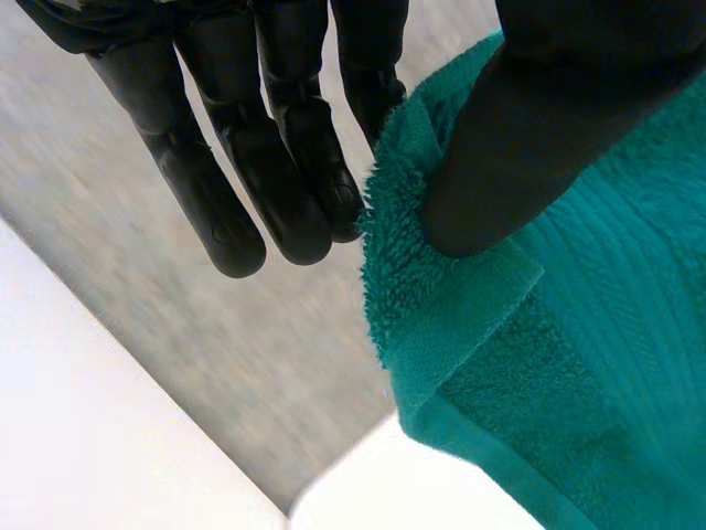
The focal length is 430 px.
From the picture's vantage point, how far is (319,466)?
2.255 feet

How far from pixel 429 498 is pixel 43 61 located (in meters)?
0.739

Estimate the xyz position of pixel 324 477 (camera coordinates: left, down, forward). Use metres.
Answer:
(0.046, 0.329, 0.679)

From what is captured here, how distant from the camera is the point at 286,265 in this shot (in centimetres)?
65.2

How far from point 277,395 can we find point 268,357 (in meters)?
0.063

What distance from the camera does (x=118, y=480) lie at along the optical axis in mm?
435

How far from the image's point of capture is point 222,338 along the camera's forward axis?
0.644m

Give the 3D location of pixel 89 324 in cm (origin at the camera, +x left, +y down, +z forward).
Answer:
(35.9, 7.5, 58.5)

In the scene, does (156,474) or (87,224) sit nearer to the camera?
(156,474)

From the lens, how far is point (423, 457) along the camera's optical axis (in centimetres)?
55.9

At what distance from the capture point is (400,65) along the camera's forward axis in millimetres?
659

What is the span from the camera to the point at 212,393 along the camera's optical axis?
0.648 meters

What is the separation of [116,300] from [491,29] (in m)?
0.702

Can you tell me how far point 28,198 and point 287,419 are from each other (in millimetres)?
481

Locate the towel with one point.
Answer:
(552,366)

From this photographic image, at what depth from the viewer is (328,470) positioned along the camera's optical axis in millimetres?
685

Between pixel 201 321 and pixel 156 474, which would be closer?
pixel 156 474
